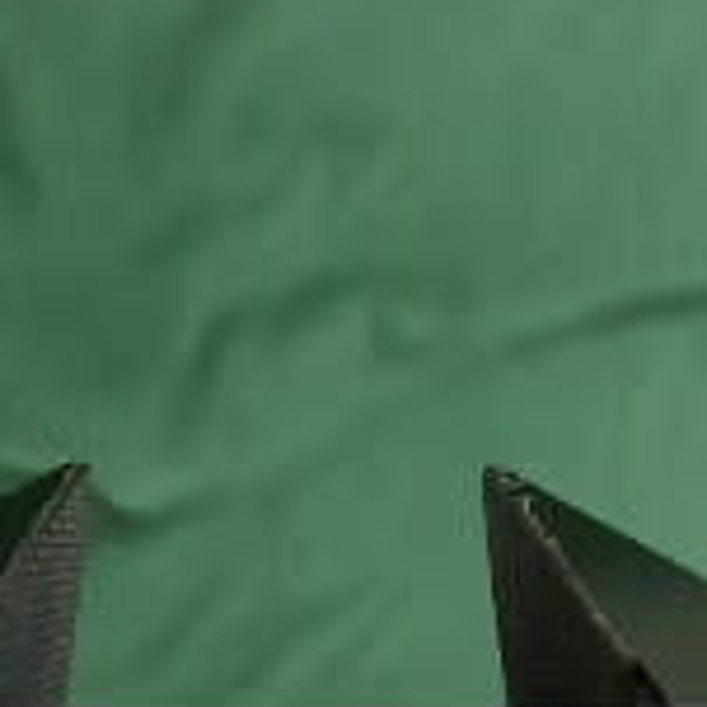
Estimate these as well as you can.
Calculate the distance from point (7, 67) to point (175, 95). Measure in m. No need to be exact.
Around 0.04 m

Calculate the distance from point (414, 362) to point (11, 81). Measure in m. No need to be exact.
Around 0.12 m

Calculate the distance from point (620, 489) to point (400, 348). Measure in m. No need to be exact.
Around 0.09 m

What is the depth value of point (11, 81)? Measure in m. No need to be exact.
Around 0.22 m

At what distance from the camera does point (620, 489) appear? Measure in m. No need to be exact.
Around 0.33 m

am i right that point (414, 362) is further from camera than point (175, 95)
Yes

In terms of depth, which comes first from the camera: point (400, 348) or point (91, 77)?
Point (91, 77)

